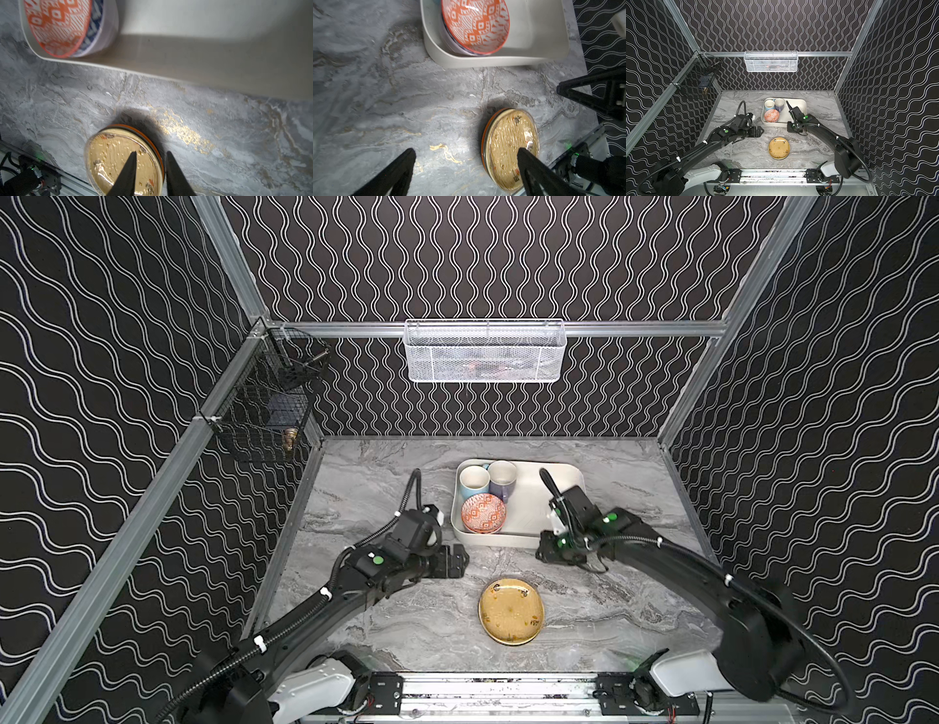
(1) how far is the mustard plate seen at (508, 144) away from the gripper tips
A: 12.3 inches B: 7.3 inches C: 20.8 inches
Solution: B
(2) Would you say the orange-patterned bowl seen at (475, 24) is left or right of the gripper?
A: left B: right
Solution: B
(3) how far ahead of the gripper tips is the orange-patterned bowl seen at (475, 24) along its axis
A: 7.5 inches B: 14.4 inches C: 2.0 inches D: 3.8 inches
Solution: A
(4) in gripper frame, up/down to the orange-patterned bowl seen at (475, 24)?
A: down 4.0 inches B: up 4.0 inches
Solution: B
